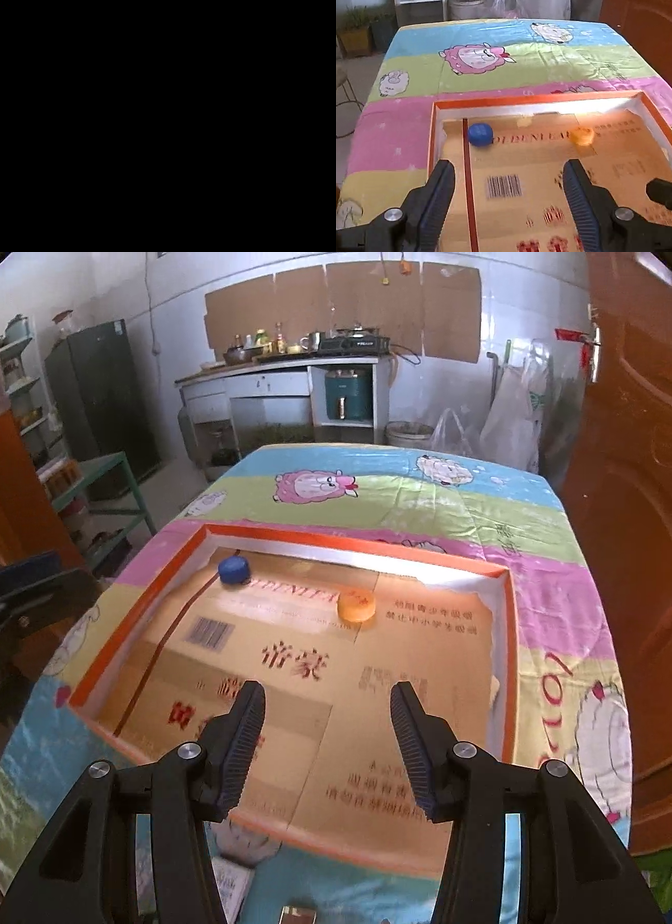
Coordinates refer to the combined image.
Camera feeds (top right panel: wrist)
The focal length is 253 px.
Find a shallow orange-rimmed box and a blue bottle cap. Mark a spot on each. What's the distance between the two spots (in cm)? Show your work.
Shallow orange-rimmed box: at (447, 105), depth ≈ 30.6 cm
Blue bottle cap: at (479, 134), depth ≈ 28.8 cm
Difference in the image plane ≈ 5.3 cm
Depth difference = 30.6 - 28.8 = 1.8 cm
Total distance = √(difference in the image plane² + depth difference²) = √(5.3² + 1.8²) = 5.6 cm
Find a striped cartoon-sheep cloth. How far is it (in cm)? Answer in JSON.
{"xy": [554, 59], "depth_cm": 45.7}
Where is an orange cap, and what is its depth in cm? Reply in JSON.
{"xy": [582, 136], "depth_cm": 29.5}
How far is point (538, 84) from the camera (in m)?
0.40
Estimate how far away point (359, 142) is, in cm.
27.6
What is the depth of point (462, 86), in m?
0.38
